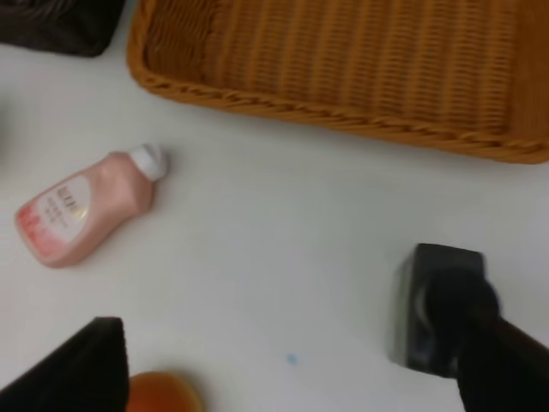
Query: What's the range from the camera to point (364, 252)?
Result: Around 38.9cm.
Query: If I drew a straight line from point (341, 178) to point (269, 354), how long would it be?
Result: Straight line: 14.3cm.
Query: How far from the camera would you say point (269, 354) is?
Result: About 37.0cm from the camera.
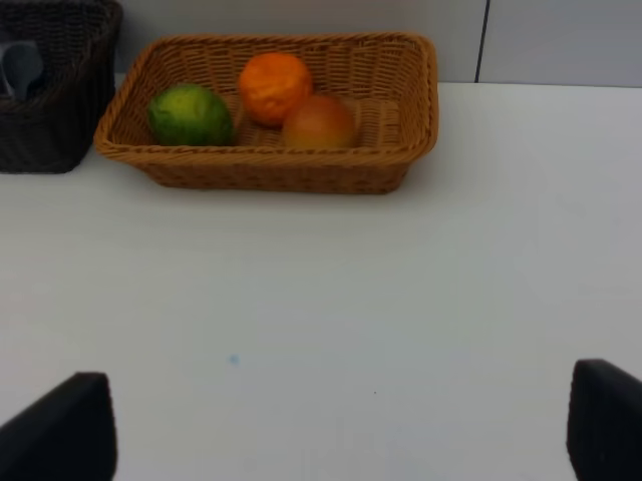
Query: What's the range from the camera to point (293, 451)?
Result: Around 39.8cm.
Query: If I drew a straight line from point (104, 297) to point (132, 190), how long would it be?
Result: Straight line: 12.9cm.
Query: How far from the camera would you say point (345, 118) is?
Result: About 57.4cm from the camera.
